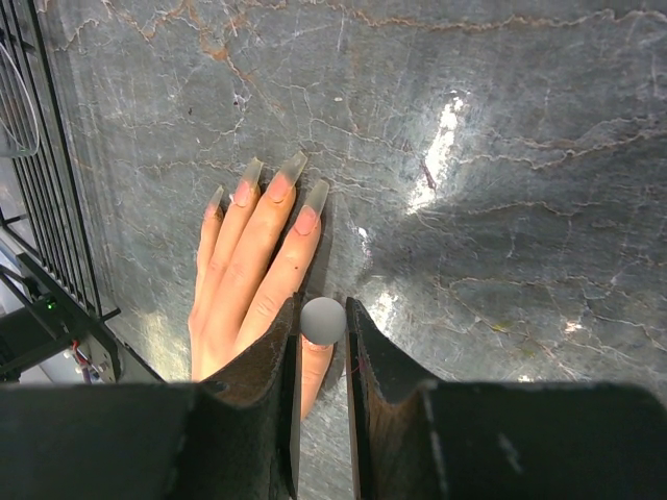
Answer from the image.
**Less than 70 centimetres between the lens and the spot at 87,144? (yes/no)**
yes

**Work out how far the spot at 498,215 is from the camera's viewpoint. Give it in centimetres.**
12.3 centimetres

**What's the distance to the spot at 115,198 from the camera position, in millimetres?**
275 millimetres

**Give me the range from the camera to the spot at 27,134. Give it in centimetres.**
29.3 centimetres

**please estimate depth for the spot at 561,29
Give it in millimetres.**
96 millimetres

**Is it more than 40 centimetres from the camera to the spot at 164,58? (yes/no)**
no

